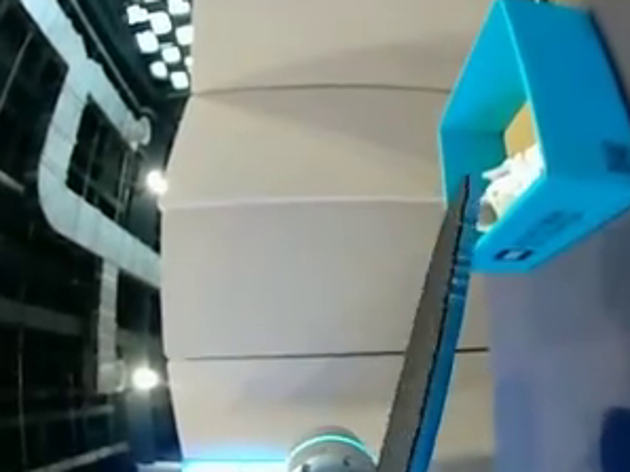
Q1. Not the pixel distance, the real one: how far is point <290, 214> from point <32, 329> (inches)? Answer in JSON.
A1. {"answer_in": 165.4}

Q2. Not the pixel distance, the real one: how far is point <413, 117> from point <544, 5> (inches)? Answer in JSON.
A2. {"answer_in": 68.2}

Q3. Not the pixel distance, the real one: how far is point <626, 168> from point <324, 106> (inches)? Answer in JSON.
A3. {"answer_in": 76.8}

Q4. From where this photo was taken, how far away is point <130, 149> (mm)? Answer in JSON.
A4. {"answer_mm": 6168}

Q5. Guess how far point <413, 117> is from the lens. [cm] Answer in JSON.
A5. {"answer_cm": 219.6}

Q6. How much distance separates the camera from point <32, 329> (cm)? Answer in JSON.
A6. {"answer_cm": 442.7}

